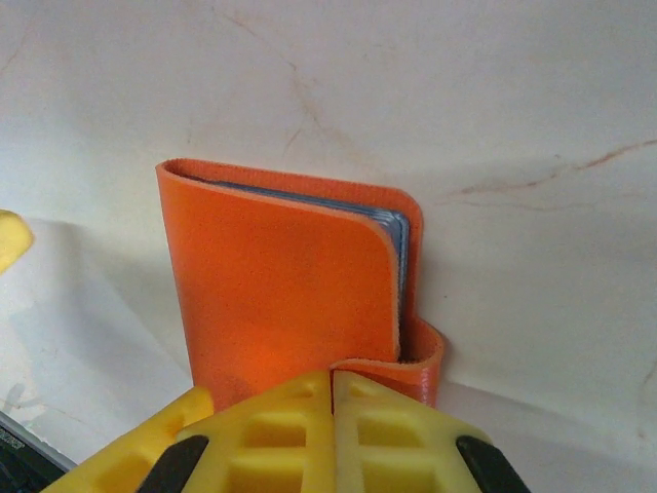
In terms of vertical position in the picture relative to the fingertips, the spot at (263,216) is further up.
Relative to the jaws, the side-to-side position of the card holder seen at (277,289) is 0.5 inches to the left.
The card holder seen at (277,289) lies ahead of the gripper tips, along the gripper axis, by 0.5 inches.
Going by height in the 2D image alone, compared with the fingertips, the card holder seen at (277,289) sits higher.
